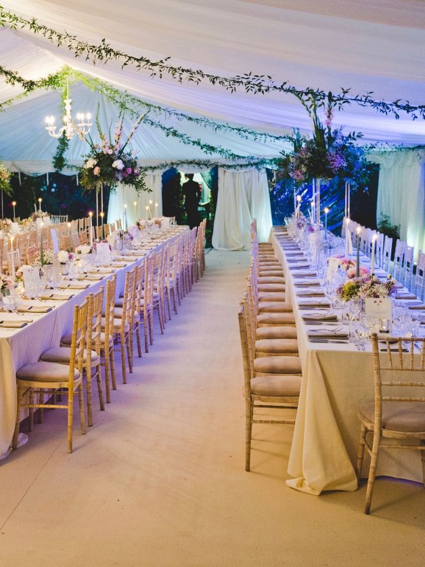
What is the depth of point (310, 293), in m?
5.867
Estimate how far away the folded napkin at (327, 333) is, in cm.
423.4
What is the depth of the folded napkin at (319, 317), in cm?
473.8
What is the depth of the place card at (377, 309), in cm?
417.2
